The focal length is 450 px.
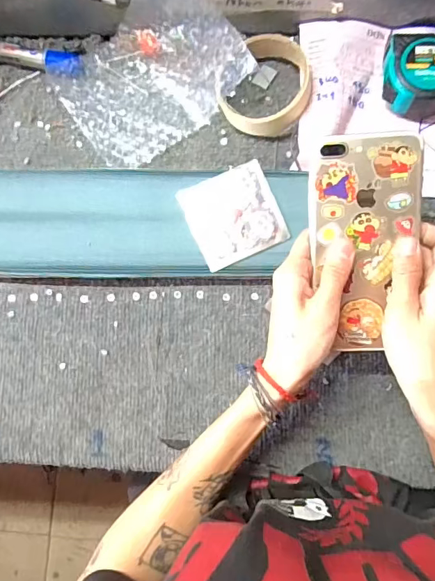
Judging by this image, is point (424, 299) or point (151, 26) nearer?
point (424, 299)

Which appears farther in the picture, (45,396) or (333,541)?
(45,396)

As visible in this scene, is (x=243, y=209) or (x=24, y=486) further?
(x=24, y=486)

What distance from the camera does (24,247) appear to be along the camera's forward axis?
41.4 centimetres

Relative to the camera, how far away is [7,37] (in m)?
0.461

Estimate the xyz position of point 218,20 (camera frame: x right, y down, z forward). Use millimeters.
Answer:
(1, -234, 398)

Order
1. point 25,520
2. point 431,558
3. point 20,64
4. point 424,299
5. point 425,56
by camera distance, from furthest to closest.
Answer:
point 25,520 → point 20,64 → point 425,56 → point 424,299 → point 431,558

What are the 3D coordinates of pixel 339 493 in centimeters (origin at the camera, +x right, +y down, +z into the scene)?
(9.7, 16.2, 35.6)

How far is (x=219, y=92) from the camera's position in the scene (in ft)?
1.373

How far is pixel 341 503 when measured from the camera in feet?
1.011

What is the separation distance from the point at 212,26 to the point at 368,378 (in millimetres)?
339

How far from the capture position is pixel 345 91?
0.414 metres

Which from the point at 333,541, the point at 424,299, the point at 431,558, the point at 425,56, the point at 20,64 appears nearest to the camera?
the point at 431,558

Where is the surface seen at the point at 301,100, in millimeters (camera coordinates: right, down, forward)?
(76, -172, 412)

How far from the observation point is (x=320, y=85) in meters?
0.414

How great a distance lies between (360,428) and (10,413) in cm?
31.3

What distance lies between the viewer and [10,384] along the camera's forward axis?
41.4 centimetres

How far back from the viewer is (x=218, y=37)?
0.406 m

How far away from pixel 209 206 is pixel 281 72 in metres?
0.158

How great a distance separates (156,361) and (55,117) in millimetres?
258

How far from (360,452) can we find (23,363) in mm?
312

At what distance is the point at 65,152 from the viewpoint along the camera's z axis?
445 mm

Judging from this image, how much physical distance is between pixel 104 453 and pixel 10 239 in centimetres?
21.1
